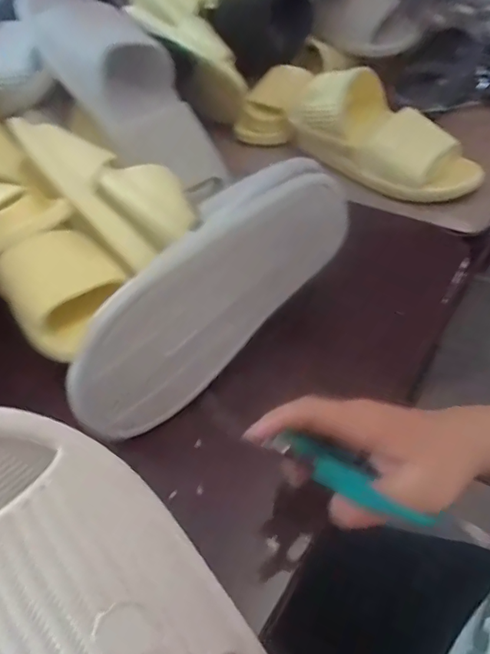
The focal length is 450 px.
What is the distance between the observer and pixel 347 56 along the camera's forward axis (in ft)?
2.357

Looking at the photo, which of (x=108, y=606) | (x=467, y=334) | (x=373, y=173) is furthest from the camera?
(x=467, y=334)

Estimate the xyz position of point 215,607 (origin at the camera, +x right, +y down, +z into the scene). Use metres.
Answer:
(-0.012, 0.117, 0.187)

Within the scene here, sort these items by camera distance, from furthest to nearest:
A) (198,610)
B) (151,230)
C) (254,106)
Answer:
(254,106)
(151,230)
(198,610)

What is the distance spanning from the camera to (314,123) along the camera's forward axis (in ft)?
1.885

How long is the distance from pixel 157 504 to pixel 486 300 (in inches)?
55.07

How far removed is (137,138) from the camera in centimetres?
50.4

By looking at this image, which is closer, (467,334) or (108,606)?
(108,606)

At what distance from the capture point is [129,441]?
36.5 cm

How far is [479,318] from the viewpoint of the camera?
4.264ft

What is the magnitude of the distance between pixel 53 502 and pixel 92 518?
0.052 ft

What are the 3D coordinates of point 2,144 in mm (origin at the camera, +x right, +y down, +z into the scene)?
(-287, -216, 527)

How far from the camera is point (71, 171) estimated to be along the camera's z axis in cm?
44.1

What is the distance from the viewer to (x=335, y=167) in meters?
0.601

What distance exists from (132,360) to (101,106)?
0.308 metres

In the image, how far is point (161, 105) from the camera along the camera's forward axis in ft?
1.652

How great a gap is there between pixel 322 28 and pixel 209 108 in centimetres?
23.2

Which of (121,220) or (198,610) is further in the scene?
(121,220)

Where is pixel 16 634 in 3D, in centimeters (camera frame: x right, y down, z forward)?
(-7.5, 10.1, 14.6)

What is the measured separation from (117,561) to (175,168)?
0.454m

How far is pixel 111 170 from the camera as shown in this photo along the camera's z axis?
1.411ft

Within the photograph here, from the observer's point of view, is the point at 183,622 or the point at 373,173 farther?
the point at 373,173

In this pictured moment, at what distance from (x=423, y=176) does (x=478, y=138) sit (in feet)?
0.769
